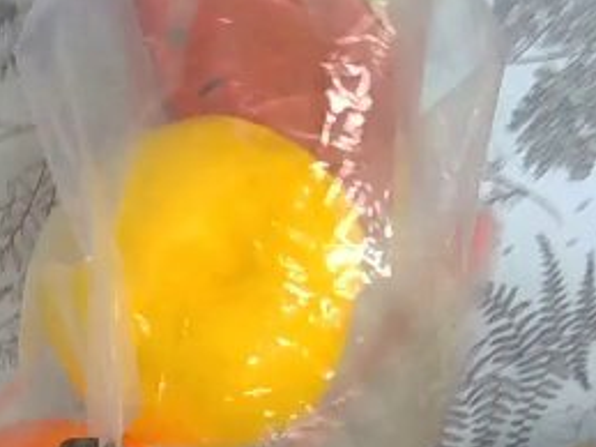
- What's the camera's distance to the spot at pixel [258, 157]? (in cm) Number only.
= 19.1
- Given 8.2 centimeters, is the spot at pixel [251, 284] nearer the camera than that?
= Nope
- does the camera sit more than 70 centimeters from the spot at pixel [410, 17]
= Nope
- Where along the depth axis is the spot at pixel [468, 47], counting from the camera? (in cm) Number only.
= 34.5
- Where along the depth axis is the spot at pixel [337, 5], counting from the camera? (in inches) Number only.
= 8.8
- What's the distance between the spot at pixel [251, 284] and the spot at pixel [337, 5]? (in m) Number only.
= 0.078
